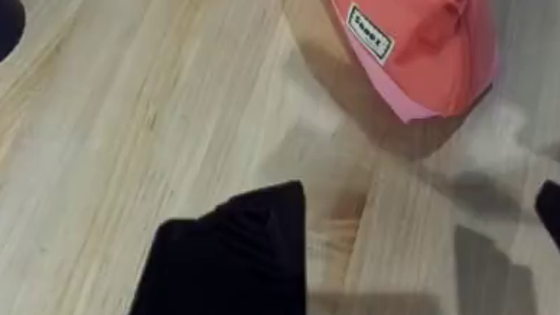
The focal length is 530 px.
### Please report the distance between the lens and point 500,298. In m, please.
approximately 0.299 meters

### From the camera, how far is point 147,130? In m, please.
approximately 0.343 meters

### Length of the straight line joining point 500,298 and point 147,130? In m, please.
approximately 0.238 meters

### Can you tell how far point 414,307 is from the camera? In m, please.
approximately 0.300 meters

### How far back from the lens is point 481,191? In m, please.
approximately 0.319 meters

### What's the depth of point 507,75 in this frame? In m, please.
approximately 0.343 meters

